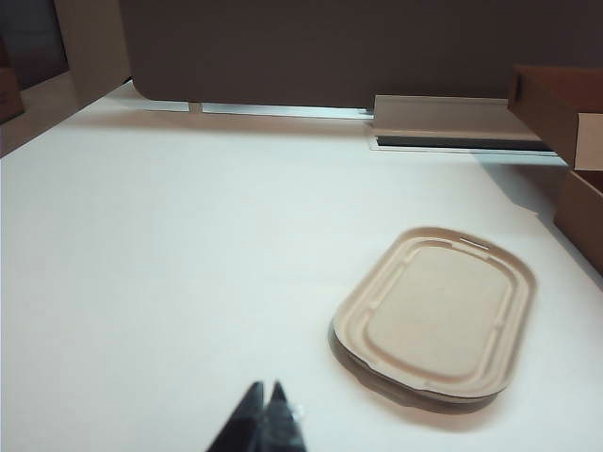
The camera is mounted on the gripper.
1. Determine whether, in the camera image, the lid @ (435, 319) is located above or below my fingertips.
The lid @ (435, 319) appears above the fingertips in the camera image.
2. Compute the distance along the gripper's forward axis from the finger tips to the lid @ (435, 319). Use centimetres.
Estimated 18.7 centimetres.
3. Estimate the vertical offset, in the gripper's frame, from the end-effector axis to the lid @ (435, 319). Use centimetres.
The gripper should go 14.0 centimetres down.
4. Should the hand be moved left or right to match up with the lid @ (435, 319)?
Should be right.
